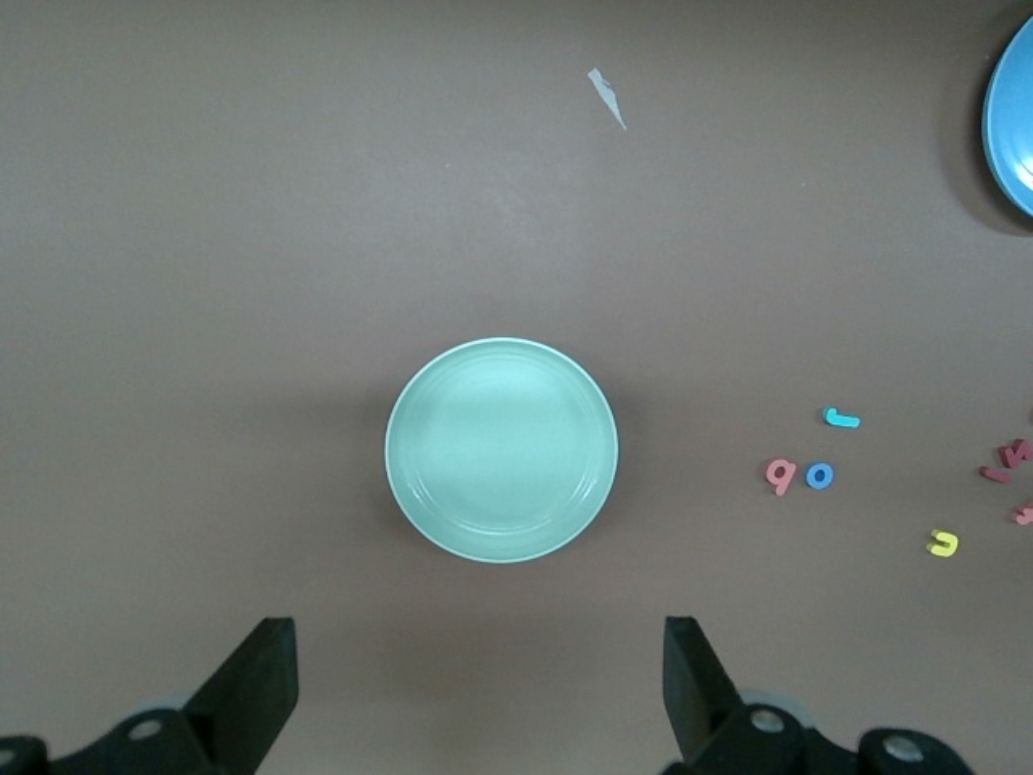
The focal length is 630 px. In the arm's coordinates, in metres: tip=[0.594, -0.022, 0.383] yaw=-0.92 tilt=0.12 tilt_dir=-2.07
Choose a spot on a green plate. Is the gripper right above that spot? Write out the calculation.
Green plate: at (501, 448)
Spot straight below the gripper: (486, 377)
Error right in the picture ≈ 0.011 m
Error up in the picture ≈ -0.063 m
Picture right, in the arm's axes = (cos(yaw), sin(yaw)) = (cos(-0.92), sin(-0.92)) = (0.606, -0.796)
Picture up, in the arm's axes = (-sin(yaw), cos(yaw)) = (0.796, 0.606)
Move = error right * picture right + error up * picture up = 0.011 * (0.606, -0.796) + (-0.063) * (0.796, 0.606) = (-0.043, -0.047) m
New position = tip + move = (0.594, -0.022) + (-0.043, -0.047) = (0.551, -0.069) m
Length of the move = sqrt((-0.043)^2 + (-0.047)^2) = 0.064 m
Lined up (within 0.02 m)? 0.064 >= 0.02, so no
